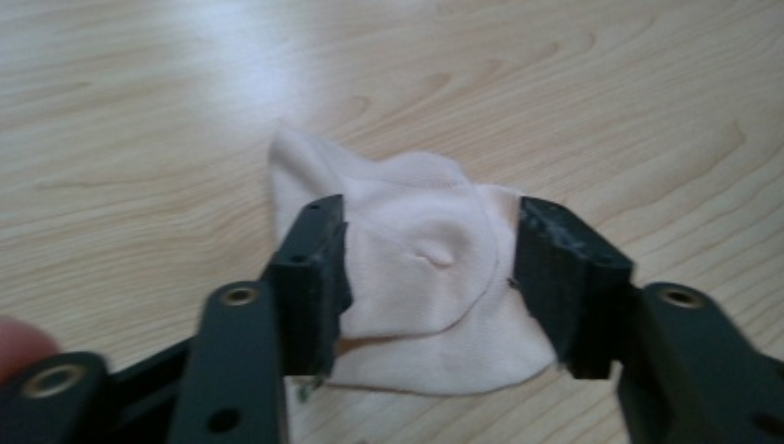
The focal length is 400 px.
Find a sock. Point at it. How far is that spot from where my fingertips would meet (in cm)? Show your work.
Where the fingertips would meet: pixel (426, 248), depth ≈ 11.4 cm
Sock: pixel (416, 241), depth ≈ 14.2 cm
Ahead = object depth - fingertip depth = 14.2 - 11.4 = 2.8 cm
Right of the fingertips ≈ -0.1 cm
Down from the fingertips ≈ -0.1 cm
Distance = sqrt(ahead^2 + right^2 + down^2) = sqrt(2.8^2 + (-0.1)^2 + (-0.1)^2) = 2.8 cm
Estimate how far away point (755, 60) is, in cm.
26.7
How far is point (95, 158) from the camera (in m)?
0.162
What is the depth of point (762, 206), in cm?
18.9
